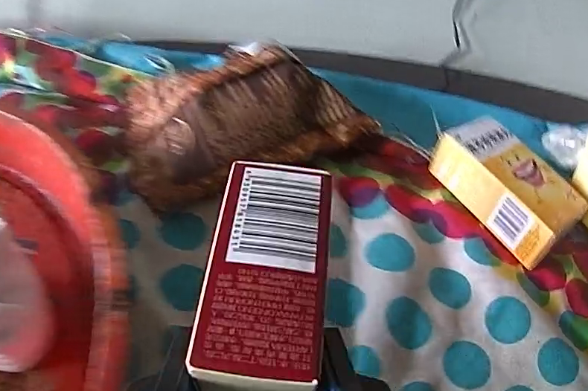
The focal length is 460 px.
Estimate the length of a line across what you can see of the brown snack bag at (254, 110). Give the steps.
Actual span: about 11.7 cm
Endpoints: (129, 155), (329, 84)
Span in pixels = sqrt((329 - 129)^2 + (155 - 84)^2) = 212 px
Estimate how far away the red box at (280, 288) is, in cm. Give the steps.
Actual span: about 2.7 cm
Endpoints: (204, 276), (323, 295)
Span in pixels = sqrt((323 - 204)^2 + (295 - 276)^2) = 121 px
Distance = focal length * actual span / span in pixels = 460 * 2.7 / 121 = 10.3 cm
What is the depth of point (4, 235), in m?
0.15
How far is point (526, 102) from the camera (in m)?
0.35
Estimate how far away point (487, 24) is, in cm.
34.2
